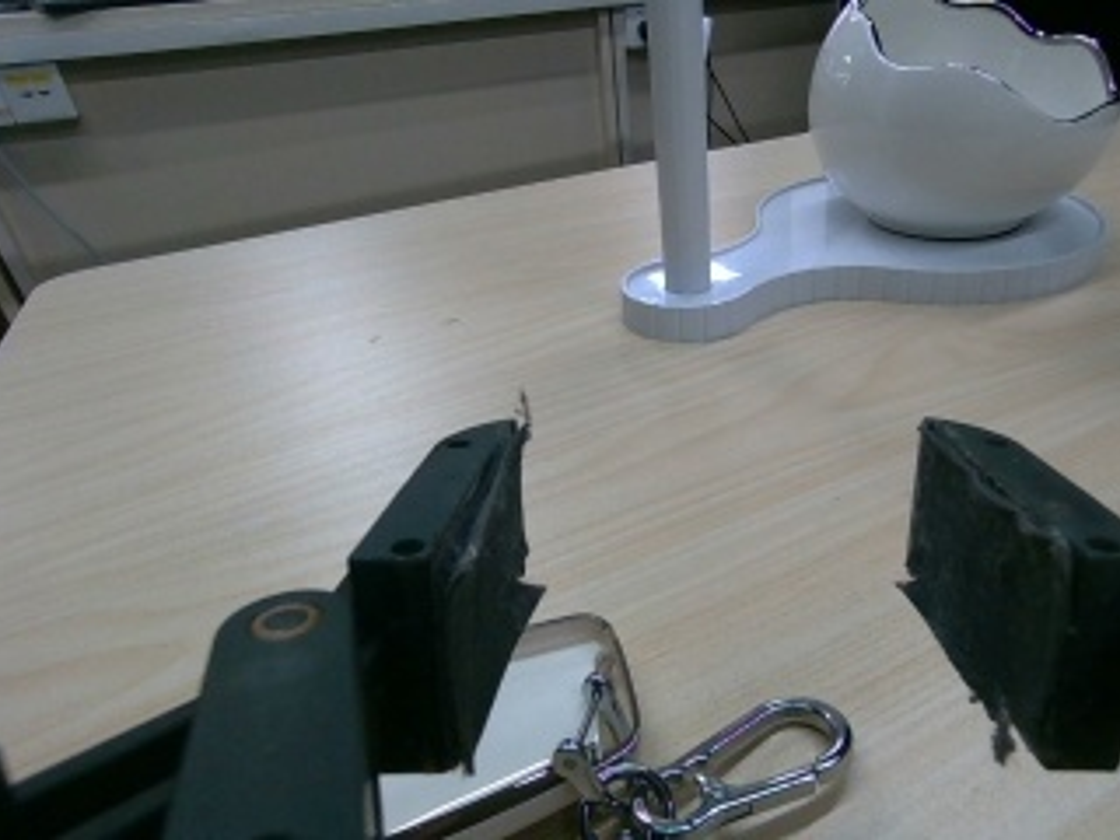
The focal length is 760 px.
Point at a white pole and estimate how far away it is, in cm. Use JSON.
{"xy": [687, 201], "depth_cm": 29.8}
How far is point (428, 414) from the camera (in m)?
0.267
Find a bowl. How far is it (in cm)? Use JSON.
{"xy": [964, 106], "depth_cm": 29.6}
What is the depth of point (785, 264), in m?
0.336
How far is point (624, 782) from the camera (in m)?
0.135
